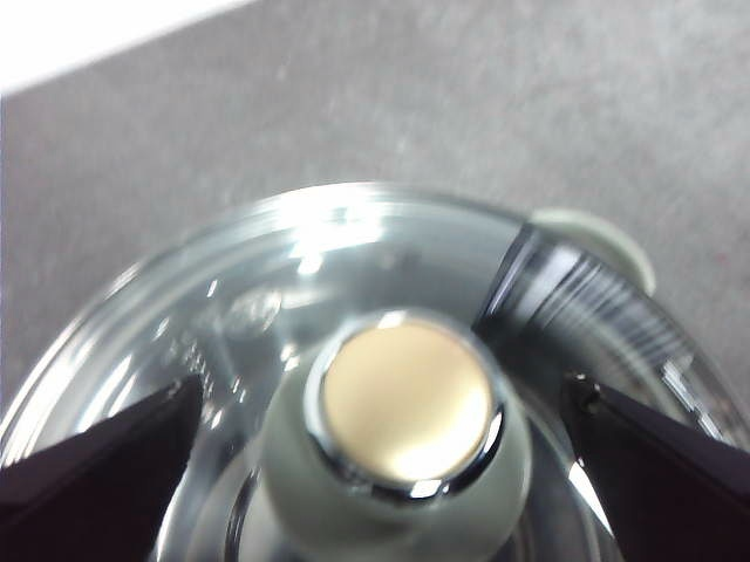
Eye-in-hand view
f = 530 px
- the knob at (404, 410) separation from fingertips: 0.008 m
